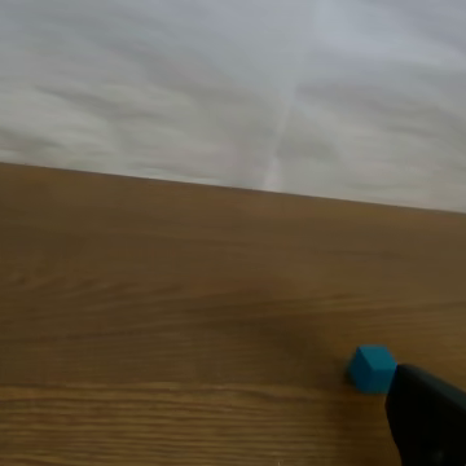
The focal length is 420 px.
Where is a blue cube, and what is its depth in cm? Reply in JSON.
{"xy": [370, 369], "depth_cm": 33.1}
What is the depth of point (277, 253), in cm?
51.2
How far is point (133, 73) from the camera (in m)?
0.559
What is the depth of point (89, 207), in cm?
52.8
